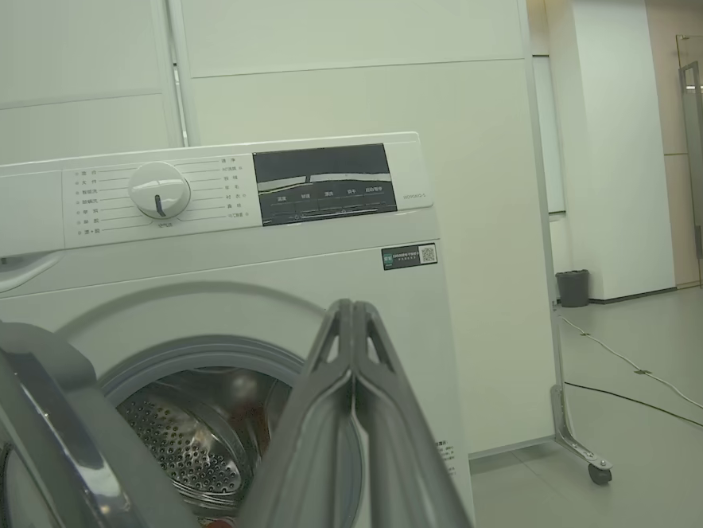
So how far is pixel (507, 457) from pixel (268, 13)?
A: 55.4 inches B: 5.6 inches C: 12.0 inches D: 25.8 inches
A
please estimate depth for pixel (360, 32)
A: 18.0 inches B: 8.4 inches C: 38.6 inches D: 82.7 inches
C
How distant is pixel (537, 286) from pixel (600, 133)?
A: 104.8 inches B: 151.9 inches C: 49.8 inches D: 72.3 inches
A
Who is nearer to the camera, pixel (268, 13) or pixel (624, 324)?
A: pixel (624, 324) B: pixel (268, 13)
B
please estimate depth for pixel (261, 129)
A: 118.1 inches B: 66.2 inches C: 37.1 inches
C
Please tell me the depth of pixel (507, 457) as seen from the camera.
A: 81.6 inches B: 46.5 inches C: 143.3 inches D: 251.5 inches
B
